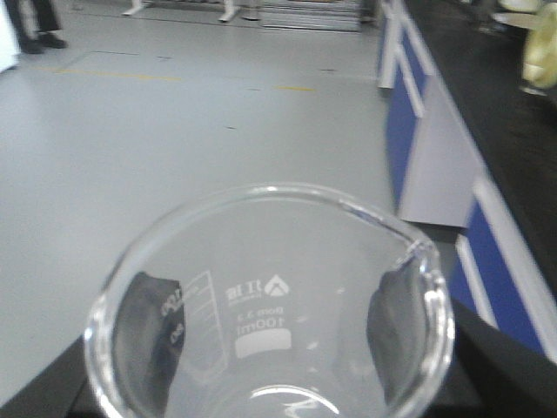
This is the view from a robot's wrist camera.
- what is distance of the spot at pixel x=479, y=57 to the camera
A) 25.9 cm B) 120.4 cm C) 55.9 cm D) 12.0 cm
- B) 120.4 cm
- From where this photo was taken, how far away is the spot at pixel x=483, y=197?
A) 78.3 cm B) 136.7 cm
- A) 78.3 cm
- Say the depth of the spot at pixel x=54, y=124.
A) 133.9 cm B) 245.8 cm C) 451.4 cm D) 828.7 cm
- B) 245.8 cm
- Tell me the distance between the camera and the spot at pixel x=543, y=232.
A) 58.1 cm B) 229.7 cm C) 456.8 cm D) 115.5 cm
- A) 58.1 cm
